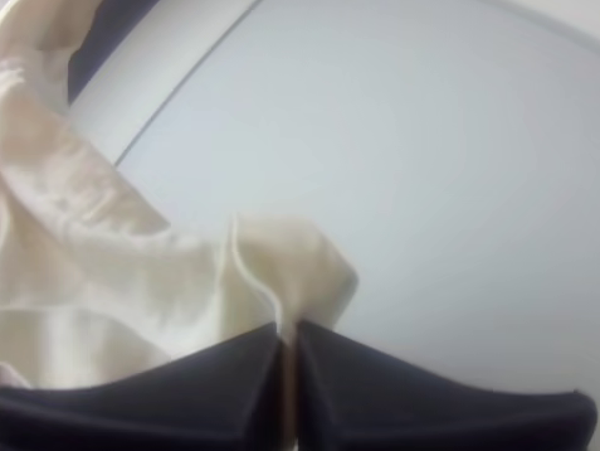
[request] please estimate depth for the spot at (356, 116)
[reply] roughly 86.6 cm
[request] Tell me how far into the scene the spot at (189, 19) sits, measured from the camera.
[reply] roughly 130.8 cm
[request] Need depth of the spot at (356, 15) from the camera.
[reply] roughly 97.2 cm
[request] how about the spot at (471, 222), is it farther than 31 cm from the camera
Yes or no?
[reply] yes
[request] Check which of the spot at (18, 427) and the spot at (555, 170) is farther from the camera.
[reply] the spot at (555, 170)
